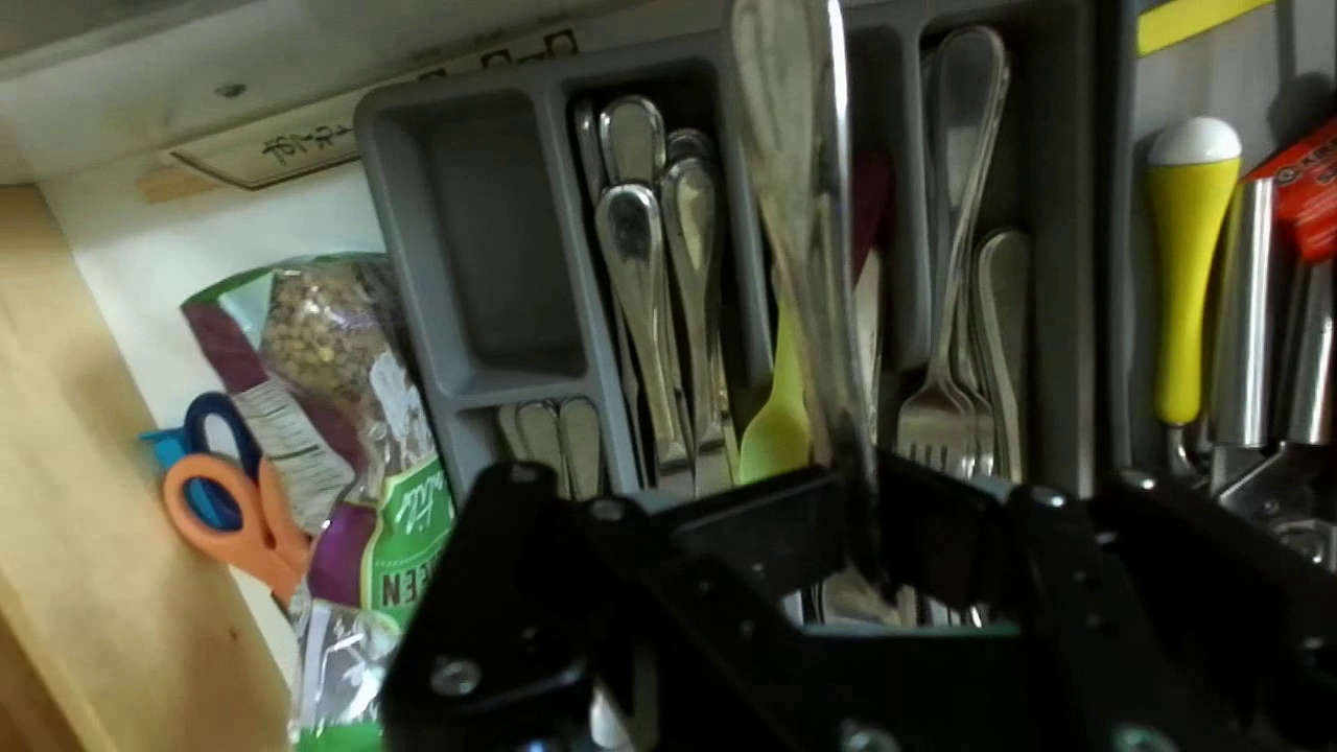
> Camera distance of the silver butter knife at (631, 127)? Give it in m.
Roughly 0.283 metres
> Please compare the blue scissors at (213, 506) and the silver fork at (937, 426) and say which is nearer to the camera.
The silver fork
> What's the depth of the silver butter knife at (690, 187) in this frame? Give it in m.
Roughly 0.285 metres
